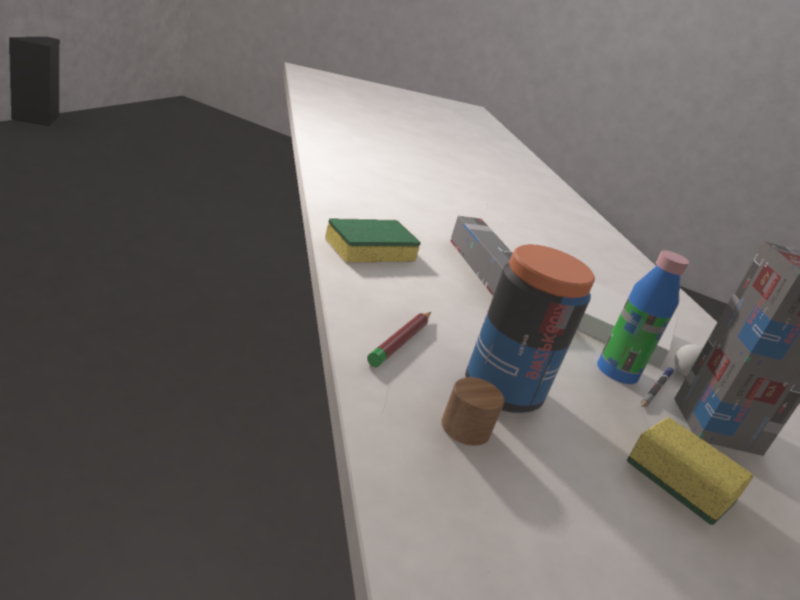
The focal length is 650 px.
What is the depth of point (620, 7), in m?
3.097
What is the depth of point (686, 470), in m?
0.573
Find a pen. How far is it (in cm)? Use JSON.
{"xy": [657, 387], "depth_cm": 73.7}
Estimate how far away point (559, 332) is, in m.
0.589
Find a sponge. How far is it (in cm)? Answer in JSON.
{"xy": [689, 469], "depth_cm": 57.2}
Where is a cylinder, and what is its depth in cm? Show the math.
Position in the image: (472, 411)
Opposite edges: (461, 442), (484, 380)
Span in pixels = sqrt((484 - 461)**2 + (442 - 380)**2) = 66 px
Real span ~ 5.9 cm
Distance = focal length * real span / span in pixels = 650 * 5.9 / 66 = 58.1 cm
